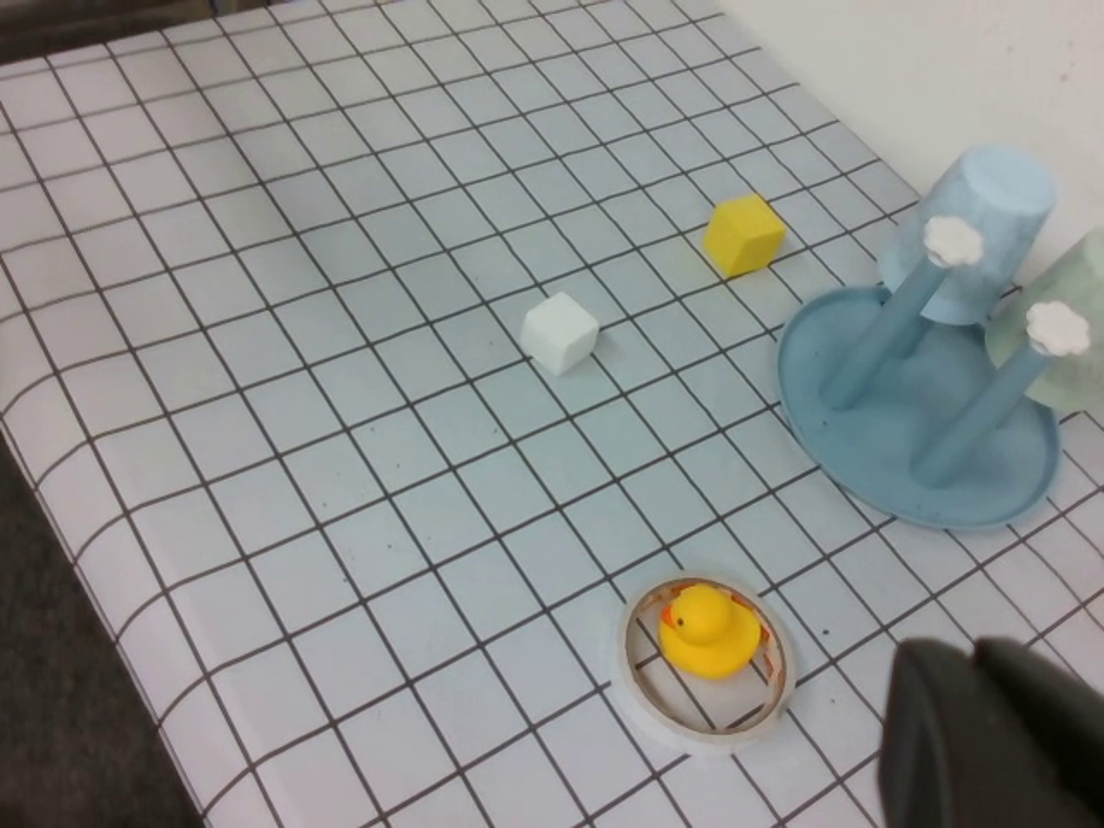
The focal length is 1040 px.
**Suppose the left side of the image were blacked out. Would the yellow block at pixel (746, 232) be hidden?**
no

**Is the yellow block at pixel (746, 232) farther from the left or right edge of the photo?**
left

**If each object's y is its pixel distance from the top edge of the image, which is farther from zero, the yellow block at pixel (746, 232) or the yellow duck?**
the yellow duck

